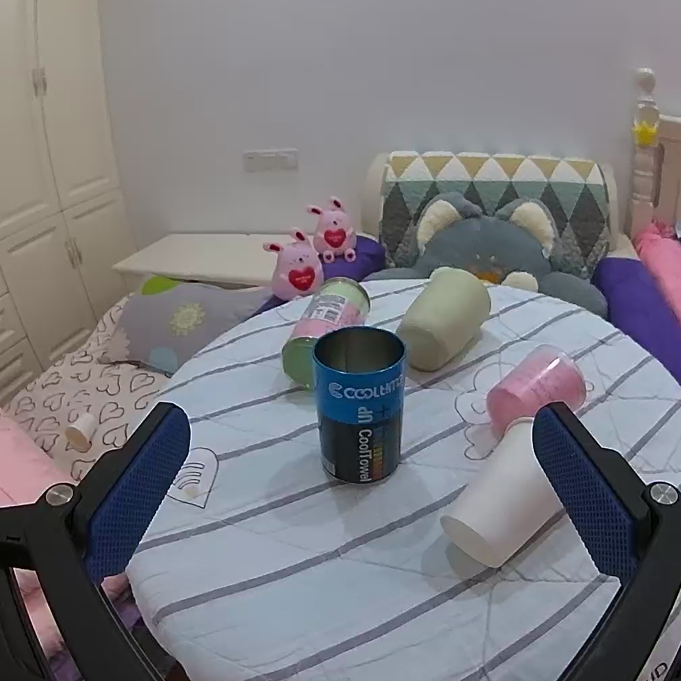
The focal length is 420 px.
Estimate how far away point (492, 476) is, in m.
0.224
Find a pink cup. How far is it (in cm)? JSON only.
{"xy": [537, 389], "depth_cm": 29.2}
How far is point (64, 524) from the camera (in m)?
0.053
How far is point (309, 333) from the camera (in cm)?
37.8
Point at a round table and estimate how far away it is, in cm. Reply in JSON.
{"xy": [341, 598], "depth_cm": 20.1}
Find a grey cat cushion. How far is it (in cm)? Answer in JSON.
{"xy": [483, 247], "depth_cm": 95.5}
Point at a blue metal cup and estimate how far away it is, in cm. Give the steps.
Pixel: (361, 406)
Edges: (316, 404), (403, 404)
Size in the image = 403 − 316 = 87 px
Real size ≈ 5.8 cm
Distance from the camera = focal length × real size / size in the image = 420 × 5.8 / 87 = 28.0 cm
